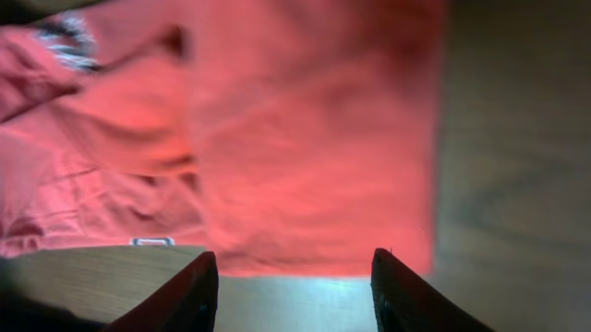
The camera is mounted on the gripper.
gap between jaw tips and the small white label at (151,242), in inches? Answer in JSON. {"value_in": 7.9}
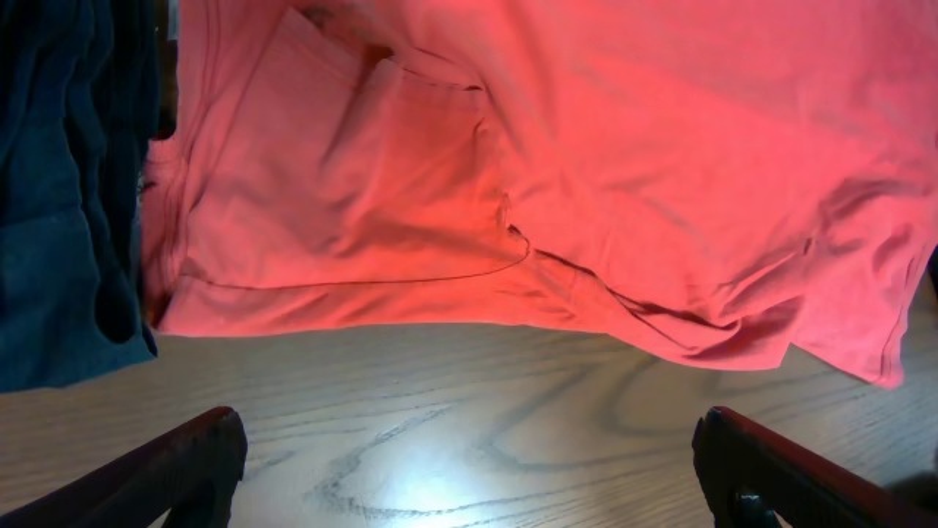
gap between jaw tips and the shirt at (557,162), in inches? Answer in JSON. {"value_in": 11.6}
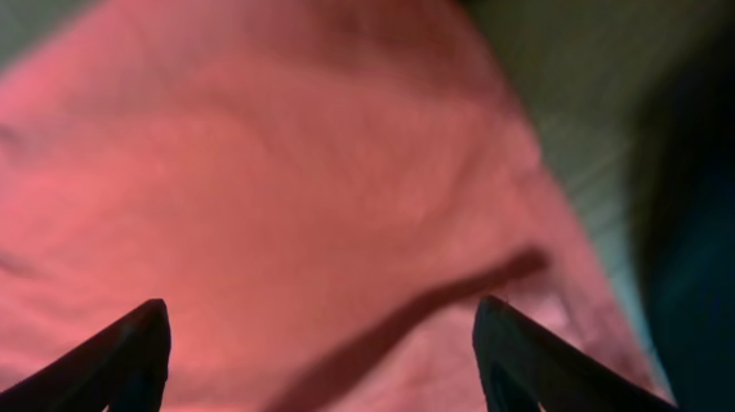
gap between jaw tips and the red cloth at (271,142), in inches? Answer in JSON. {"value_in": 4.7}
